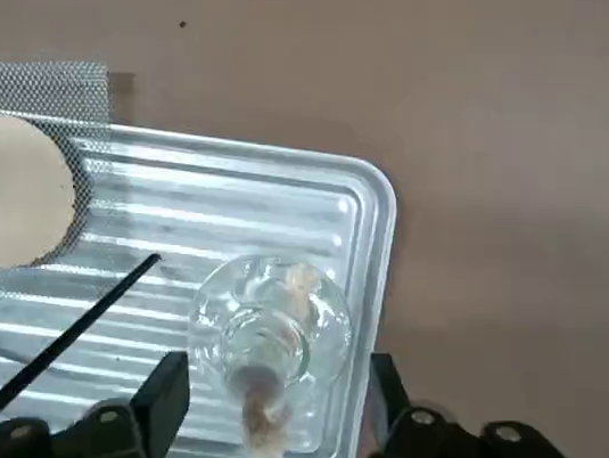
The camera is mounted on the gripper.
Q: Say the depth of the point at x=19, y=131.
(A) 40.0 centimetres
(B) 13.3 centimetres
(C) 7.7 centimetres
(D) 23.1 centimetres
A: (D) 23.1 centimetres
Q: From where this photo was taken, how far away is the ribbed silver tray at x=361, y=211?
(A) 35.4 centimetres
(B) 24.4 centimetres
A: (B) 24.4 centimetres
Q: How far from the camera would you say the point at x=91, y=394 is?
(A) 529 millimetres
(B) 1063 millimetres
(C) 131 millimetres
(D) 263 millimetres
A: (D) 263 millimetres
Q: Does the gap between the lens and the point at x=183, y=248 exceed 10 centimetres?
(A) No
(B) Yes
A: (B) Yes
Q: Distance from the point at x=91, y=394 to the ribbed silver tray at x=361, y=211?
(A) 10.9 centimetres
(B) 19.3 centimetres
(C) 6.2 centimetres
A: (B) 19.3 centimetres
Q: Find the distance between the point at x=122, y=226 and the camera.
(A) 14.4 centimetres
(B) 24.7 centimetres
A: (B) 24.7 centimetres
